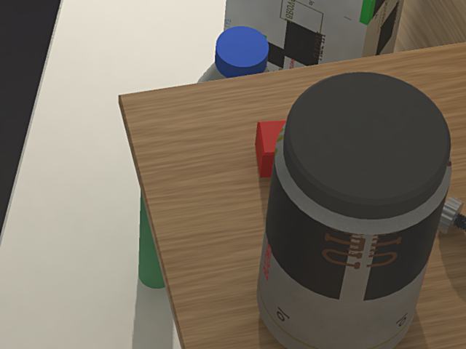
What's the distance from my viewpoint to the jar seen at (x=352, y=213)?
1. 306 cm
2. 153 cm
3. 76 cm
=> 3.
How far off is the surface at (x=186, y=127) from whoever took this picture?
1. 16 cm
2. 52 cm
3. 95 cm
4. 29 cm
=> 3.
The surface at (x=285, y=310) and the surface at (x=20, y=5): which of them is farther from the lens?
1. the surface at (x=285, y=310)
2. the surface at (x=20, y=5)
=> 2.
What's the depth of the surface at (x=406, y=48) in this frame?
1. 57 cm
2. 113 cm
=> 2.
Please tell me the depth of the surface at (x=360, y=19) as seen from the camera.
1. 35 cm
2. 60 cm
3. 104 cm
=> 3.
